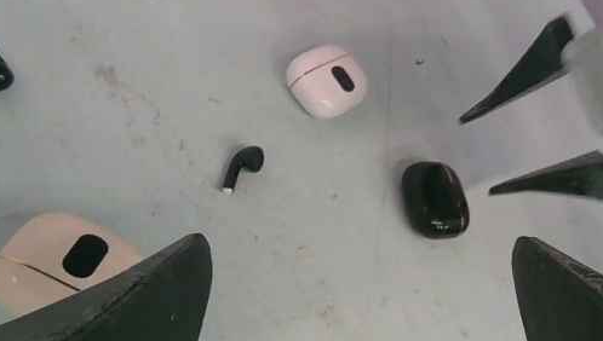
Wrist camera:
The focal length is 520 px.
The spot at (195,80) — depth? Answer in a sentence.
The camera is separated from the spot at (195,80) by 31 centimetres.
Locate a cream case and estimate the distance from the camera (cm).
(56,259), 21 centimetres
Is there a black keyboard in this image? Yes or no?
no
